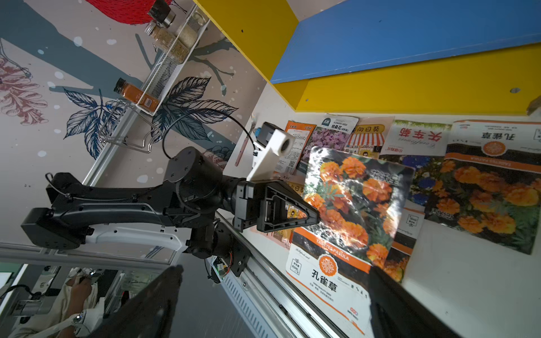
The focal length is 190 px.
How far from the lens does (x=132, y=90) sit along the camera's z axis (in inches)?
21.30

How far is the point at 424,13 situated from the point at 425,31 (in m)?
0.038

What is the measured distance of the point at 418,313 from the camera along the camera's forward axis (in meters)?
0.064

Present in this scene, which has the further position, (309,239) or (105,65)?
(105,65)

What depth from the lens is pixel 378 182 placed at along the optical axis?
0.197 meters

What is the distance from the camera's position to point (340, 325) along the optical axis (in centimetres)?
33.7

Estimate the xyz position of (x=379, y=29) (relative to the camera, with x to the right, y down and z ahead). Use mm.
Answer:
(195, -231, 342)

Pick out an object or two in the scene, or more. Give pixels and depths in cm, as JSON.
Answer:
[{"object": "bag", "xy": [350, 204], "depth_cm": 21.6}]

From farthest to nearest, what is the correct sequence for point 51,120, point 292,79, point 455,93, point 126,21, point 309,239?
point 126,21 > point 51,120 > point 292,79 > point 455,93 > point 309,239

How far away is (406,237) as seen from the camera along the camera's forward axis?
0.322 metres

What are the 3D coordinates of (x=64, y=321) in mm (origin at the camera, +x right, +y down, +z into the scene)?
(-1070, 746, 983)

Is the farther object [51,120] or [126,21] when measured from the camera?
[126,21]

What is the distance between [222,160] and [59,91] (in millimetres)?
532

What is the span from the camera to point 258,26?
49.3 centimetres

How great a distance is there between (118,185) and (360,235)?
77.3 cm

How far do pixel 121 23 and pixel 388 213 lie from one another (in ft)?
2.729

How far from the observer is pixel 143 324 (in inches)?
2.90

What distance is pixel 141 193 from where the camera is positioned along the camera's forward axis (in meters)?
0.334
